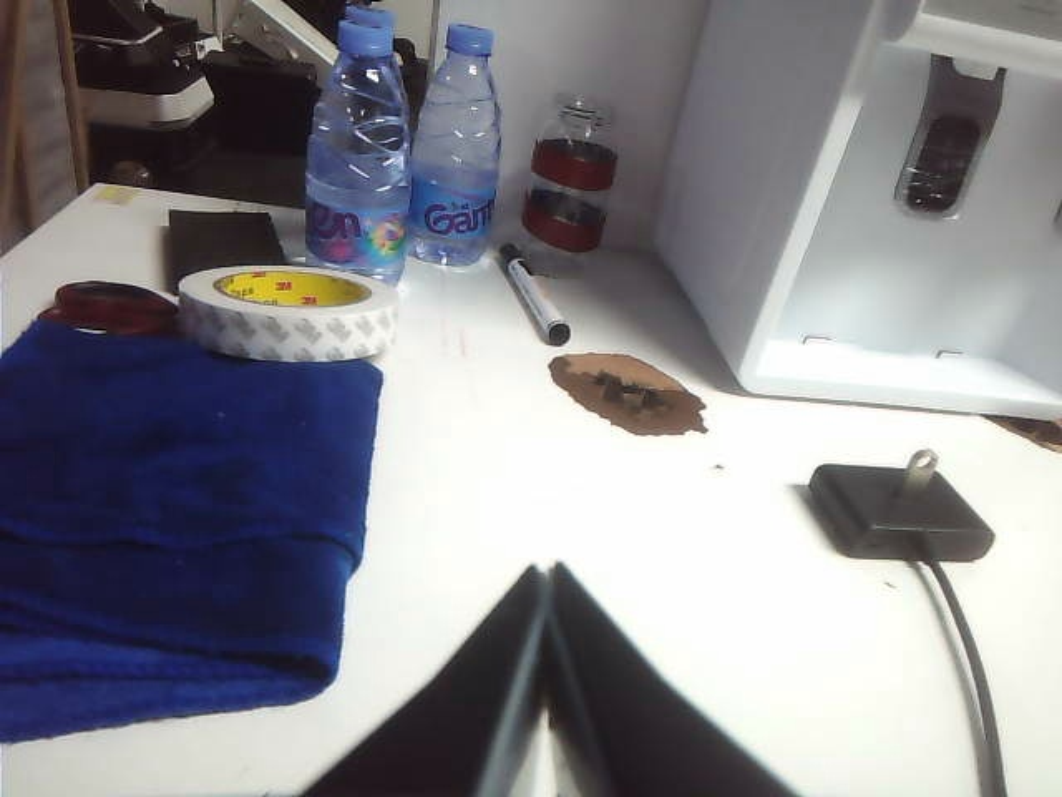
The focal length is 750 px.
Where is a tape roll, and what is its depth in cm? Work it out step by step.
Position in the image: (289, 314)
Edge pixels: (180, 313), (395, 313)
Size in pixels = 395 − 180 = 215 px
Actual size ≈ 11.0 cm
Depth = focal length × actual size / size in pixels = 750 × 11.0 / 215 = 38.4 cm
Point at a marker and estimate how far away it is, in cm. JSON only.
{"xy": [548, 316], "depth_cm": 50.4}
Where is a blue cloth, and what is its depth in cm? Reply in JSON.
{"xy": [186, 482], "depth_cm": 28.7}
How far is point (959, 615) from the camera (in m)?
0.333
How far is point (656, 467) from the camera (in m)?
0.401
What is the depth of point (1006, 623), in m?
0.344
